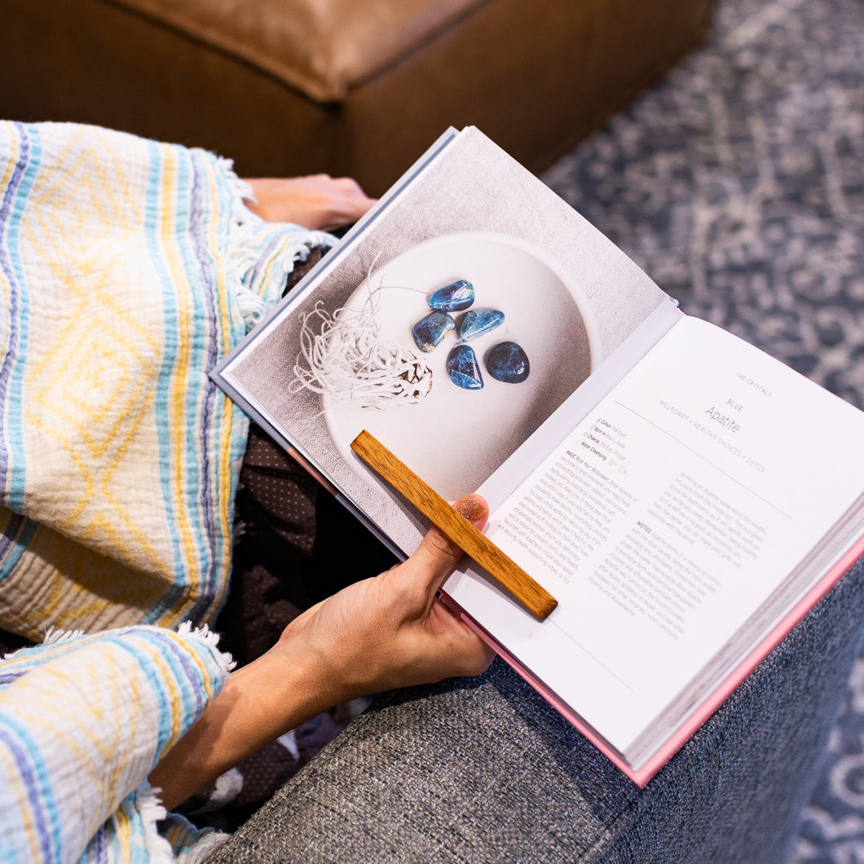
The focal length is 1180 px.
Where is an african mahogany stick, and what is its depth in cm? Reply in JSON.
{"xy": [455, 526], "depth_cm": 61.7}
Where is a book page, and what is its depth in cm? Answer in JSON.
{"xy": [385, 310], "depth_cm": 67.3}
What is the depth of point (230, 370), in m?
0.678
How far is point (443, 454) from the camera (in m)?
0.656
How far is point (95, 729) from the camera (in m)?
0.534
